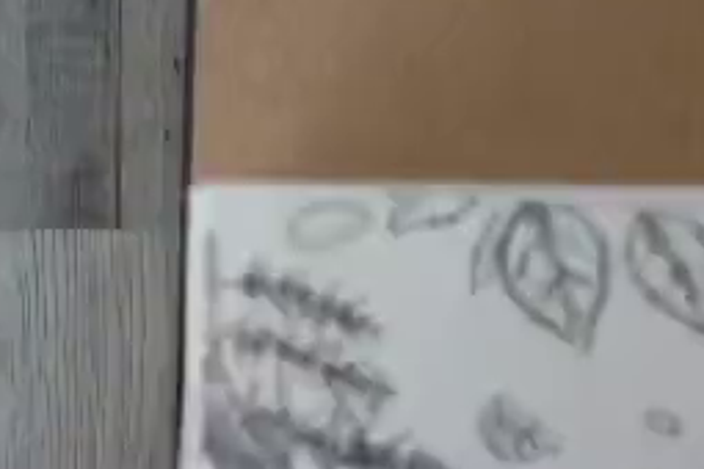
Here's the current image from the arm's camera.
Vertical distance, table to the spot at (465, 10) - 0.0 centimetres.
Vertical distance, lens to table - 28.9 centimetres.
